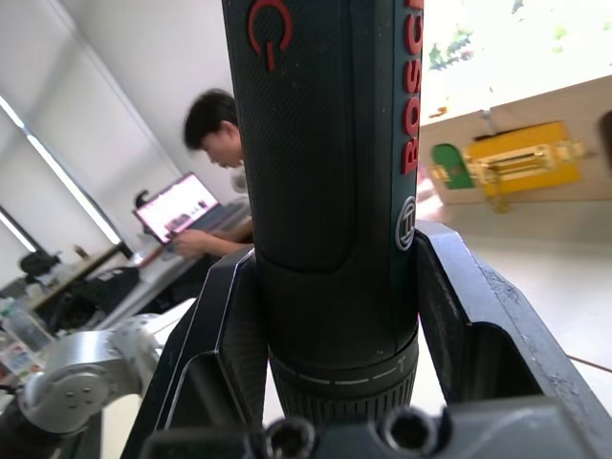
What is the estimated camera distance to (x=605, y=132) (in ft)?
1.11

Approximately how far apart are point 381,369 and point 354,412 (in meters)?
0.01

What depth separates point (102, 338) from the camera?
327mm

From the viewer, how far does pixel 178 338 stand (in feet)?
0.21

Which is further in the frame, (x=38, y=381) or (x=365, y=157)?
(x=38, y=381)

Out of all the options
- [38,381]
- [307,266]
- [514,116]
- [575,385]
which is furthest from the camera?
[514,116]

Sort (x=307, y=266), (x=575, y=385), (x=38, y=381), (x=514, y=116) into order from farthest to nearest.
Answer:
(x=514, y=116), (x=38, y=381), (x=307, y=266), (x=575, y=385)

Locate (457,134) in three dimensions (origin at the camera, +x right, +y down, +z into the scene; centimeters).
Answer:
(18.3, -11.1, 45.0)

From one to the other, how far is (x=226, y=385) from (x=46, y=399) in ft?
1.03

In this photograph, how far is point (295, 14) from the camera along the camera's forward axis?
0.06 meters

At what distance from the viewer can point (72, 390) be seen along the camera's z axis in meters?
0.29

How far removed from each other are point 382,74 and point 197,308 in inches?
2.05

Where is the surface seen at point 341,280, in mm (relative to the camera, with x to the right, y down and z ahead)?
(7, 10, 71)

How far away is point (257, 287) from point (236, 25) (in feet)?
0.17

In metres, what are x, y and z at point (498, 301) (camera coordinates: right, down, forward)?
(0.032, 0.012, 0.061)

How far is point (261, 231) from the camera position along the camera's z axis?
75 millimetres

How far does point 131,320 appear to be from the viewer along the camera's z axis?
33.4 centimetres

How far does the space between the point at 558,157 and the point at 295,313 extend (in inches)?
16.20

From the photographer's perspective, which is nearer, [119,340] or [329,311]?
[329,311]

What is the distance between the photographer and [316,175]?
0.209ft

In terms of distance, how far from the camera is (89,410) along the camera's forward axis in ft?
0.99

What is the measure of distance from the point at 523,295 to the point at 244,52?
62mm

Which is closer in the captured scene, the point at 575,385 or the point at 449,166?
the point at 575,385
